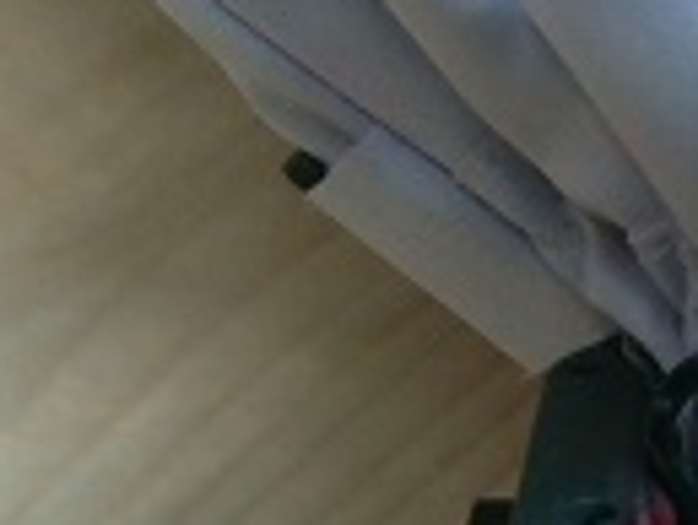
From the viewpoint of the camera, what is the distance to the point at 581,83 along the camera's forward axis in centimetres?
8.0

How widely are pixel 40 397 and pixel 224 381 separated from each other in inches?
0.88

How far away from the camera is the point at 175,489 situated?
0.161m

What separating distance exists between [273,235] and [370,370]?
2.5 cm

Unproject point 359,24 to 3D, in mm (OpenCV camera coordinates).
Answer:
(1, -19, 103)

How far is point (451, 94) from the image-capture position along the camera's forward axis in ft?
0.328

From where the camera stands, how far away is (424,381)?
0.172 meters

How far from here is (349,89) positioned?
104mm

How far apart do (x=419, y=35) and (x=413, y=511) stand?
85mm

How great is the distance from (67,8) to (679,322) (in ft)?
0.425

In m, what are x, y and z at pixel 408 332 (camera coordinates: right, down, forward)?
(0.009, 0.010, 0.175)

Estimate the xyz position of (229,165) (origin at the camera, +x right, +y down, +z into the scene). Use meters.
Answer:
(-0.016, -0.014, 0.184)

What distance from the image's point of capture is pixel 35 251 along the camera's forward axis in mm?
174

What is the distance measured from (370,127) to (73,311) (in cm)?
7.7

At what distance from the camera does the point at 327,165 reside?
0.371 feet

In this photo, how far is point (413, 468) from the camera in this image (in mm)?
166

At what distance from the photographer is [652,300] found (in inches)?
3.58
